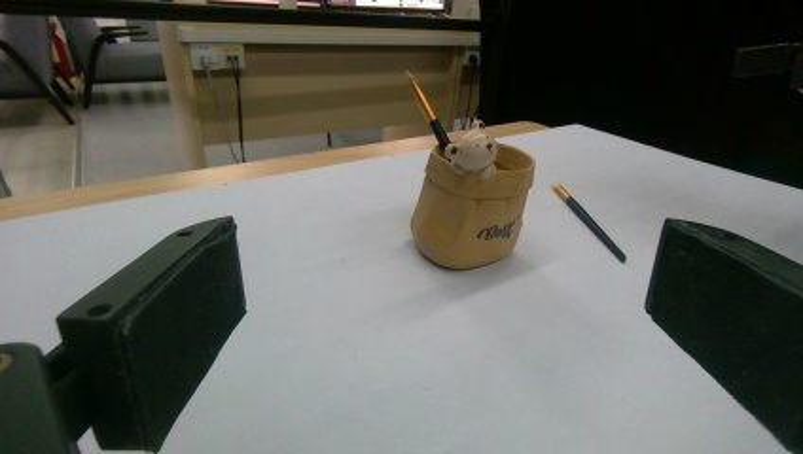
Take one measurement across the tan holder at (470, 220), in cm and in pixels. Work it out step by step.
True size ≈ 7.4 cm
Edge pixels: (421, 193), (521, 217)
Size in the image = √((521 - 421)² + (217 - 193)²) = 103 px
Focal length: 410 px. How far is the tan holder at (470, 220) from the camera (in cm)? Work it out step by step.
Depth = focal length × true size / size in the image = 410 × 7.4 / 103 = 29.5 cm
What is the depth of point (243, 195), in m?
0.385
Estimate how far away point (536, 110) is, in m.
1.375
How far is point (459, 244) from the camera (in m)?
0.289
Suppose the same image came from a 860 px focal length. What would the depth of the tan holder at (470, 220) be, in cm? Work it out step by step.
Depth = focal length × true size / size in the image = 860 × 7.4 / 103 = 61.8 cm
